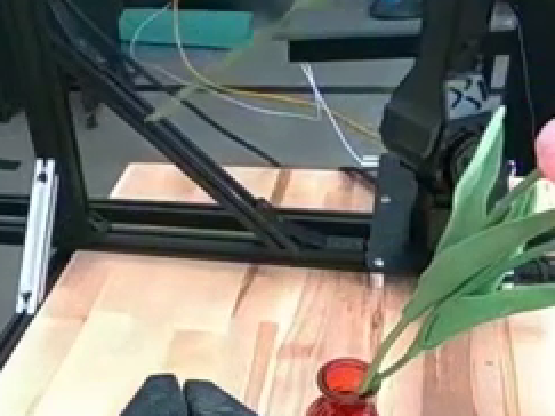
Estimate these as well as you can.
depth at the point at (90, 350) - 24.9 inches
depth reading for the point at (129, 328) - 26.0 inches
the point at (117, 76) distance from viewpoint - 26.0 inches
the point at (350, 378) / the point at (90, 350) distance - 9.5 inches
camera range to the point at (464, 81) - 24.9 inches
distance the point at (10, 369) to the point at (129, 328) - 4.5 inches
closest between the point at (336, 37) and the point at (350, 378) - the point at (350, 378)
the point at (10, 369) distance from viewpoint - 24.1 inches
